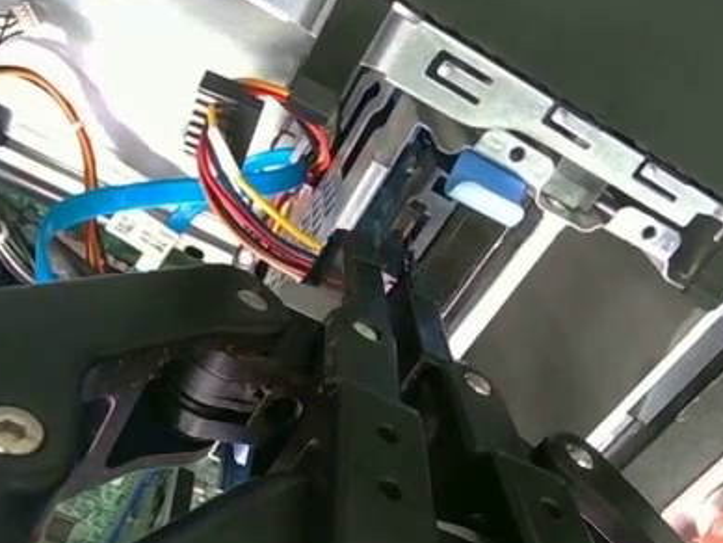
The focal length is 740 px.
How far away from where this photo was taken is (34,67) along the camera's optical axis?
0.956 feet

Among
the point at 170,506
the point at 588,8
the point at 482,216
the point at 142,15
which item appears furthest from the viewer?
the point at 170,506

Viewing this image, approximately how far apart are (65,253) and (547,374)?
0.567 feet

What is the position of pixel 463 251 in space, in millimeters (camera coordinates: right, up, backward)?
(23, 4, -171)

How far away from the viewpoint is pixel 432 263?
172 millimetres

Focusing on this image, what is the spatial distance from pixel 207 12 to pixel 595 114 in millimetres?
198

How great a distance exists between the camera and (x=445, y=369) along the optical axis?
0.127m

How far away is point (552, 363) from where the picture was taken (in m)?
0.246

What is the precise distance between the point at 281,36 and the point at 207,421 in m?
0.222

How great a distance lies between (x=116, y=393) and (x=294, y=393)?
0.091 ft

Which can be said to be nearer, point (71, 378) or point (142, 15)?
point (71, 378)

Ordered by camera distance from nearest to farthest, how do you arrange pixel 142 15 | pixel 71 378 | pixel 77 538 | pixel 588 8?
1. pixel 71 378
2. pixel 588 8
3. pixel 142 15
4. pixel 77 538

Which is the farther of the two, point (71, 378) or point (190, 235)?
point (190, 235)

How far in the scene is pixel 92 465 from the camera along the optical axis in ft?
0.300

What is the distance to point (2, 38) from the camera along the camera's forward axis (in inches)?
11.01

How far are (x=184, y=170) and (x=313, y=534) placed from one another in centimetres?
26.4

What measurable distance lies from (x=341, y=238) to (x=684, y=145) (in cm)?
6.6

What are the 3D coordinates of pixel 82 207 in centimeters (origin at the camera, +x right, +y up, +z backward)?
(-7.4, 1.7, -19.4)

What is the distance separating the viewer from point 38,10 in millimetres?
283

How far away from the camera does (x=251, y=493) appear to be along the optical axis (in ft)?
0.261

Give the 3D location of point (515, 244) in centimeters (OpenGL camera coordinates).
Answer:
(3.5, 0.6, -17.0)

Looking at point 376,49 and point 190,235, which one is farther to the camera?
point 190,235

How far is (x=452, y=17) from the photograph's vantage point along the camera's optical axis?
127 mm
